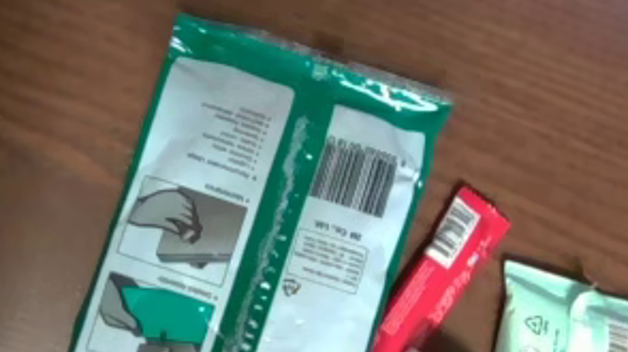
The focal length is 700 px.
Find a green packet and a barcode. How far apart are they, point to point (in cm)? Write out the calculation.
Green packet: at (280, 165), depth ≈ 32.6 cm
Barcode: at (357, 171), depth ≈ 32.8 cm
Difference across the image ≈ 3.7 cm
Depth difference = 32.8 - 32.6 = 0.2 cm
Straight-line distance = sqrt(difference across the image^2 + depth difference^2) = sqrt(3.7^2 + 0.2^2) = 3.7 cm
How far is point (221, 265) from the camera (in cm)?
32.2
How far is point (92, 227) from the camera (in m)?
0.34
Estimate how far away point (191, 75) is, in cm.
32.9
